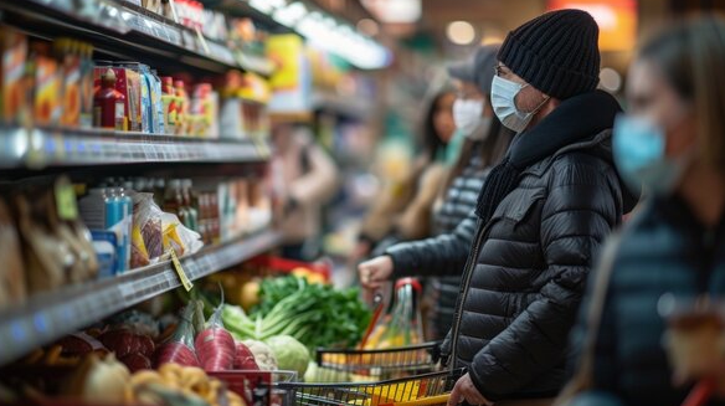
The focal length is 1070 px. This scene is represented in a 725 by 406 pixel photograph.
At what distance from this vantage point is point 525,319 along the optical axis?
140 inches

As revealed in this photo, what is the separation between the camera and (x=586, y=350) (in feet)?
8.38

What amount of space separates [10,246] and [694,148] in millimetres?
1651

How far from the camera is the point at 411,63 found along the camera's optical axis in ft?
54.9

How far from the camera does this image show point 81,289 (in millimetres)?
2889

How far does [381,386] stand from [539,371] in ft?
1.81

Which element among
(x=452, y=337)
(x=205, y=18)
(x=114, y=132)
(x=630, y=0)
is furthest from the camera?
(x=630, y=0)

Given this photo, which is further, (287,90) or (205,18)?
(287,90)

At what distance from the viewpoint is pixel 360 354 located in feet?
15.3

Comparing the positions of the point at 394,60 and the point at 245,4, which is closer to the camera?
the point at 245,4

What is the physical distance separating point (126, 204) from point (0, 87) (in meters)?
0.85

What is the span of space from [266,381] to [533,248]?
1024mm

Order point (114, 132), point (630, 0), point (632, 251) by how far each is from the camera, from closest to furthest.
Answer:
point (632, 251) → point (114, 132) → point (630, 0)

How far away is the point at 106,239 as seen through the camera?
3.28m

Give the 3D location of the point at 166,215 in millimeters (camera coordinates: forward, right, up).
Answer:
(4153, -758, -48)

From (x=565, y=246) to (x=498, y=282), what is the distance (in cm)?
31

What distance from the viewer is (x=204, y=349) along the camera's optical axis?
390 centimetres

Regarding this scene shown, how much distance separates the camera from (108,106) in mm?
3488

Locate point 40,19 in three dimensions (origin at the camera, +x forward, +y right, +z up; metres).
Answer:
(3.33, -1.00, 0.57)

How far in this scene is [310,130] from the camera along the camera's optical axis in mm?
9716

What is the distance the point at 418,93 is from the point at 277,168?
987cm

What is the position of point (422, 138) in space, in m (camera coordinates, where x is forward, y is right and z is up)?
(7.17, 0.40, 0.43)

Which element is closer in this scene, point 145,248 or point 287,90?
point 145,248
